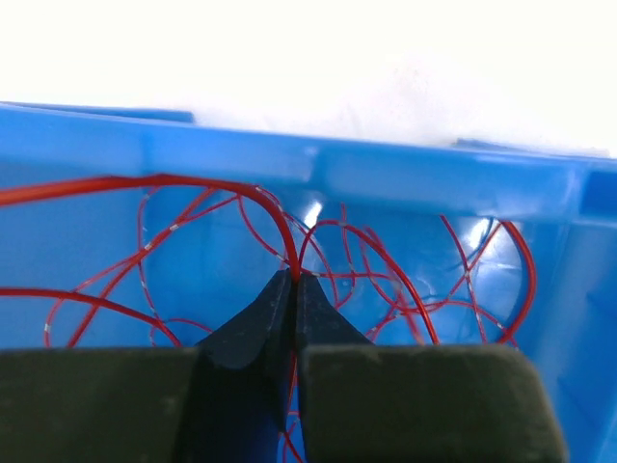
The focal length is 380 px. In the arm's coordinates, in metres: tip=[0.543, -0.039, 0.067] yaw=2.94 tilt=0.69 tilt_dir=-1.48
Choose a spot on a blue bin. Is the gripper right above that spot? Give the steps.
Blue bin: at (208, 270)
Spot straight below the gripper: (318, 251)
Gap right in the image: about -0.059 m
Gap up in the image: about -0.014 m
Image right, in the arm's axes = (cos(yaw), sin(yaw)) = (cos(2.94), sin(2.94)) = (-0.980, 0.200)
Image up, in the arm's axes = (-sin(yaw), cos(yaw)) = (-0.200, -0.980)
Move = gap right * image right + gap up * image up = -0.059 * (-0.980, 0.200) + (-0.014) * (-0.200, -0.980) = (0.061, 0.002) m
Target = tip + move = (0.543, -0.039) + (0.061, 0.002) = (0.604, -0.037) m
Length of the move = sqrt(0.061^2 + 0.002^2) = 0.061 m
Lined up (within 0.02 m)? 0.061 >= 0.02, so no
